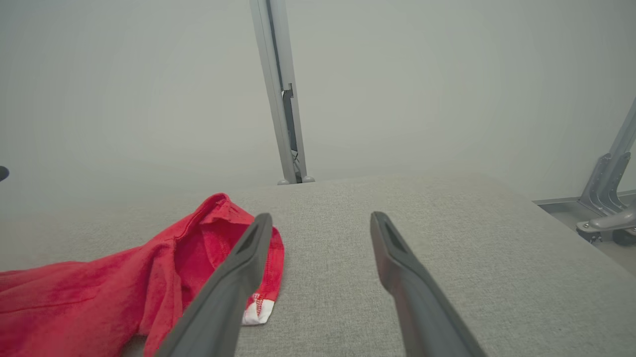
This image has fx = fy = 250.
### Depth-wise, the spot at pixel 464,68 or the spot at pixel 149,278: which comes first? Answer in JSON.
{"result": "spot at pixel 149,278"}

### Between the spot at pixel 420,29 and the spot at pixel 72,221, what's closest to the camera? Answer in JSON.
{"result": "spot at pixel 72,221"}

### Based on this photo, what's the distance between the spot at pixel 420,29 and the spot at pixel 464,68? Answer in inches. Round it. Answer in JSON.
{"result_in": 6}

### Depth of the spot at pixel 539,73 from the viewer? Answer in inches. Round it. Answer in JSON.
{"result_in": 24}

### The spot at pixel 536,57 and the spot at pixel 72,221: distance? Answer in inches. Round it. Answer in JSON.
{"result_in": 41}

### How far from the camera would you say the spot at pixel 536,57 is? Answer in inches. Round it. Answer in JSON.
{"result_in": 23}

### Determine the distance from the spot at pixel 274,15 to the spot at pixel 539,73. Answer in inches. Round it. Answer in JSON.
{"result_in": 27}

